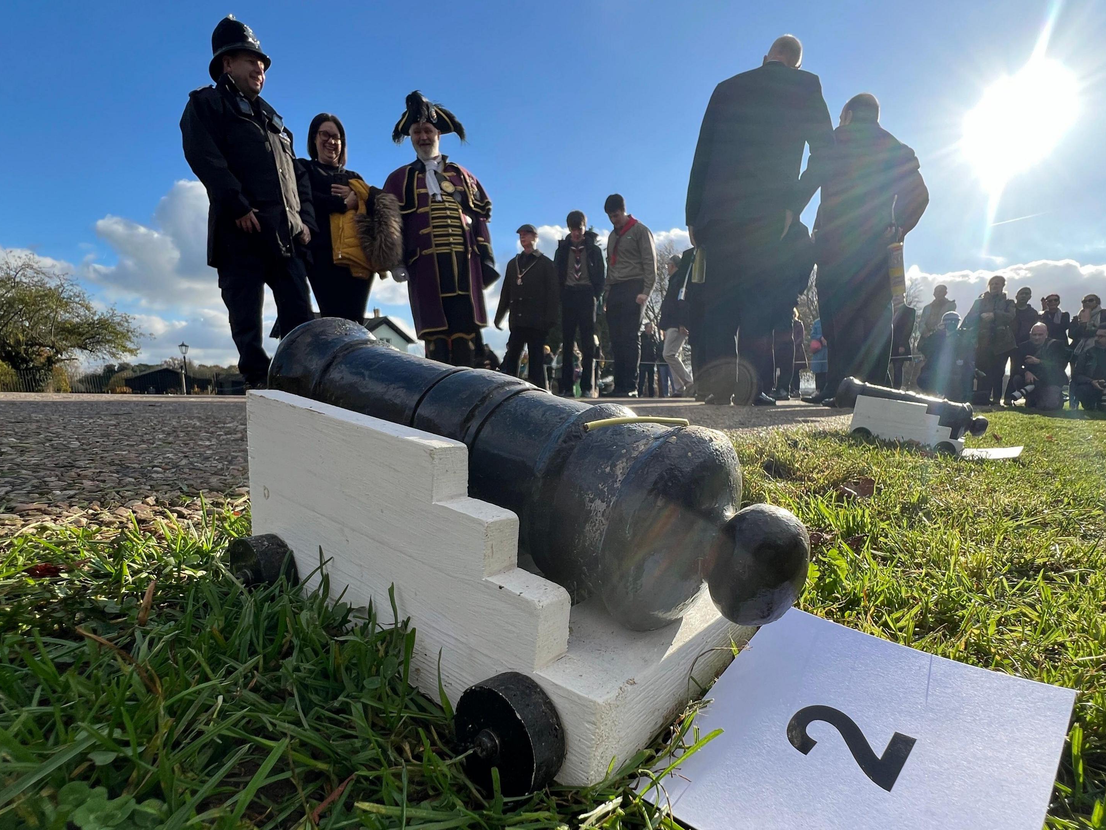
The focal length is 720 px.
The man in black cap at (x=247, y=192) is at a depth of 3.74 metres.
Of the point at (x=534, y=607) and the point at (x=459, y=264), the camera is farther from the point at (x=459, y=264).
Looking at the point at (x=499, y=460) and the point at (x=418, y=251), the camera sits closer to the point at (x=499, y=460).
